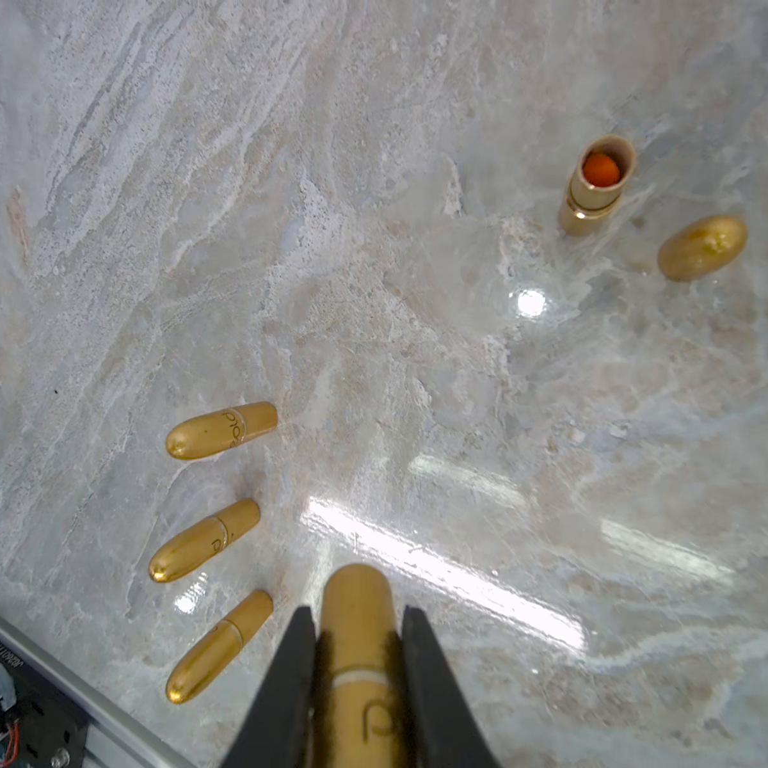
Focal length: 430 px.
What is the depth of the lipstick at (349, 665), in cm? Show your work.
Actual size ≈ 1.5 cm
Endpoints: (316, 665), (402, 665)
Size in the image = 402 - 316 = 86 px
Distance from the camera = focal length × actual size / size in the image = 430 × 1.5 / 86 = 7.5 cm
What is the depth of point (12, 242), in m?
0.322
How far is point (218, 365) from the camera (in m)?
0.266
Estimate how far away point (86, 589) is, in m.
0.328
